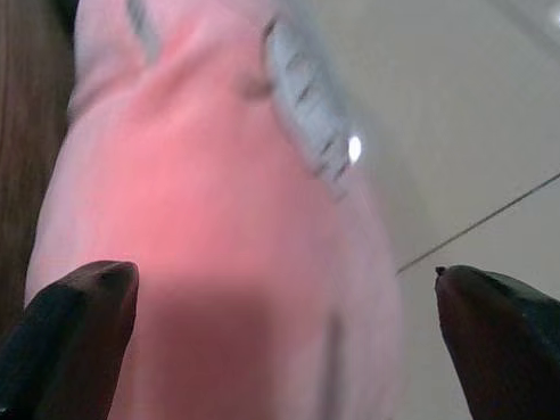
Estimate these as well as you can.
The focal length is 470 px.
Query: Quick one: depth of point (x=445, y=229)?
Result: About 47.8 cm.
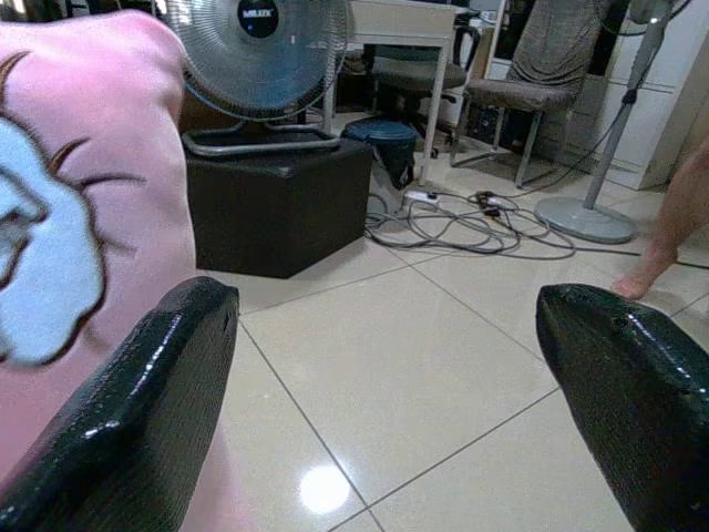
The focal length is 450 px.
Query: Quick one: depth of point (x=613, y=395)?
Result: About 7.5 cm.
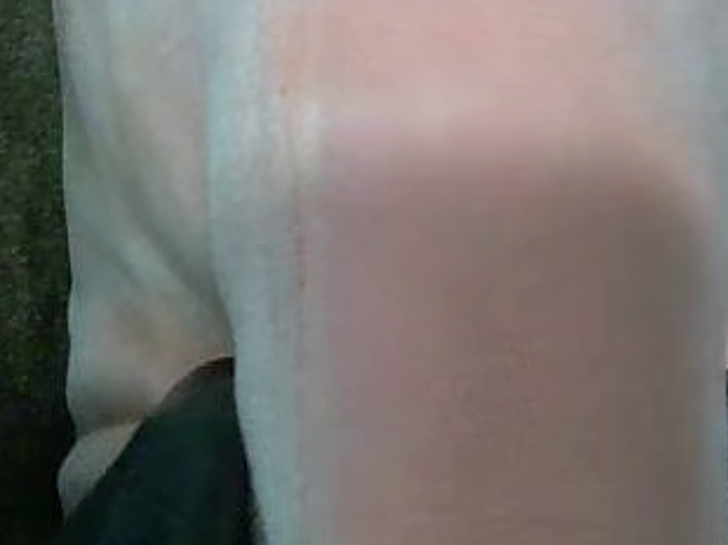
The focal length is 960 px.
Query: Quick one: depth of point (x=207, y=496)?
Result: About 6.2 cm.
